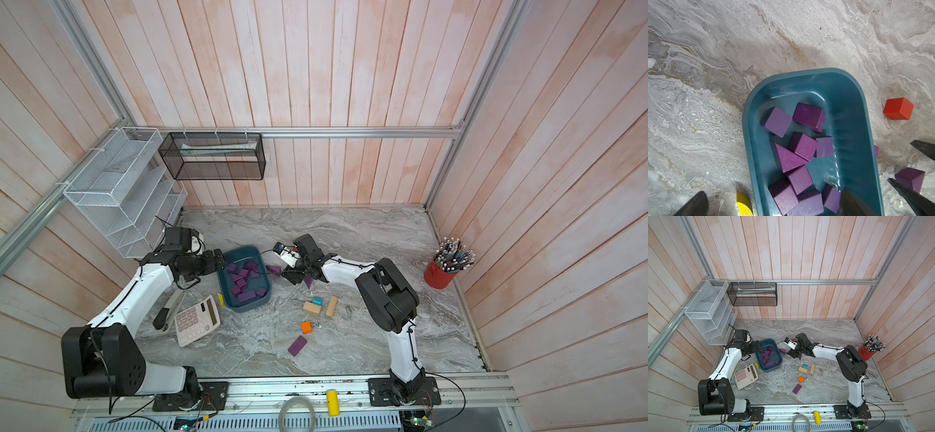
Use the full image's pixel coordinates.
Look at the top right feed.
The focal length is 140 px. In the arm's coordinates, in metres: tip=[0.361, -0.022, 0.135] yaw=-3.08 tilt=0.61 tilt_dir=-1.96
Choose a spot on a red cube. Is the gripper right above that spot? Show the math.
Red cube: at (898, 108)
Going straight down, the gripper lands at: (758, 170)
Error right in the image ≈ 0.261 m
Error up in the image ≈ 0.071 m
Image right, in the arm's axes = (cos(yaw), sin(yaw)) = (cos(-3.08), sin(-3.08)) = (-0.998, -0.062)
Image up, in the arm's axes = (-sin(yaw), cos(yaw)) = (0.062, -0.998)
Move = error right × image right + error up × image up = 0.261 × (-0.998, -0.062) + 0.071 × (0.062, -0.998) = (-0.256, -0.087) m
Goal = tip + move = (0.361, -0.022) + (-0.256, -0.087) = (0.105, -0.109) m
Length of the move = √((-0.256)² + (-0.087)²) = 0.270 m
Lined up (within 0.02 m)? 0.270 ≥ 0.02, so no
